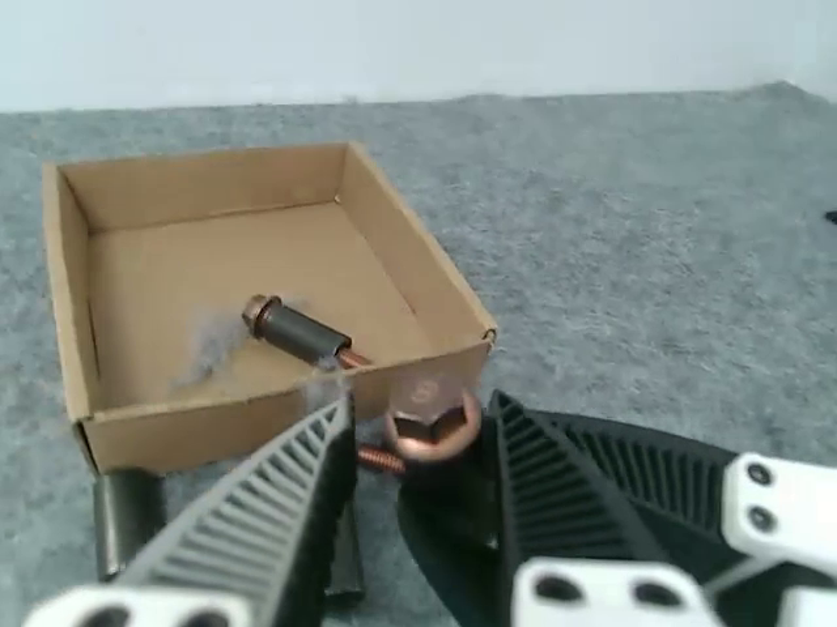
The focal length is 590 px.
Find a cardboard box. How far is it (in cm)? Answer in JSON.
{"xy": [161, 241], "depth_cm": 33.4}
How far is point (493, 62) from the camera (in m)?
0.54
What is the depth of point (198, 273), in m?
0.32
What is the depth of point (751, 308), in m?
0.37
